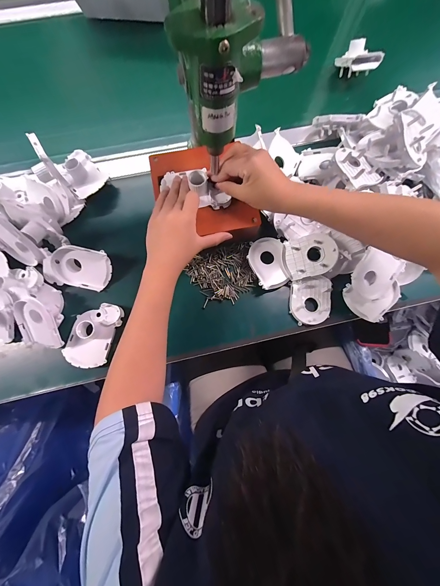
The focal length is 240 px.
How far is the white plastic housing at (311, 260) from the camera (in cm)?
38.0
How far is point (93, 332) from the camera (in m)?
0.355
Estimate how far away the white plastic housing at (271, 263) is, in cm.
40.2
